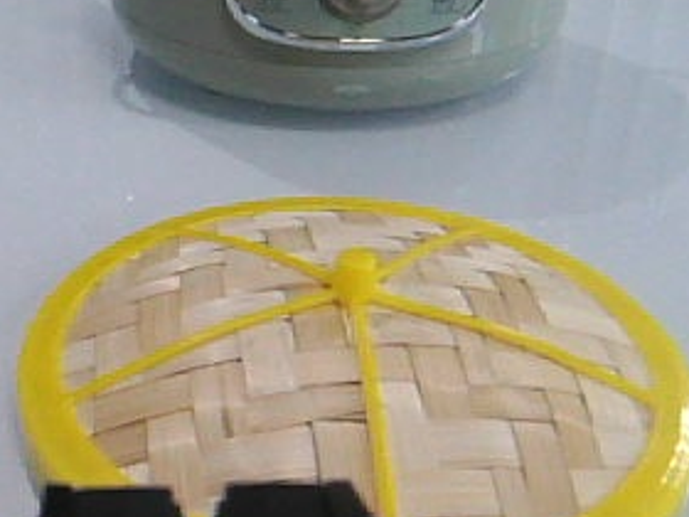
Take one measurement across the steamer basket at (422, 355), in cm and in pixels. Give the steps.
True size ≈ 21.2 cm
Edge pixels: (57, 293), (688, 494)
Apparent size = √((688 - 57)² + (494 - 293)²) = 662 px
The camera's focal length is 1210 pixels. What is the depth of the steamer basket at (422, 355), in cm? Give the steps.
Depth = focal length × true size / apparent size = 1210 × 21.2 / 662 = 38.7 cm
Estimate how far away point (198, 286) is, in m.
0.412
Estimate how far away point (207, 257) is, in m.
0.434
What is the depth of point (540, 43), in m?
0.608
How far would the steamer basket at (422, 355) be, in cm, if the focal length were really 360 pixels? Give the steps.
Depth = focal length × true size / apparent size = 360 × 21.2 / 662 = 11.5 cm
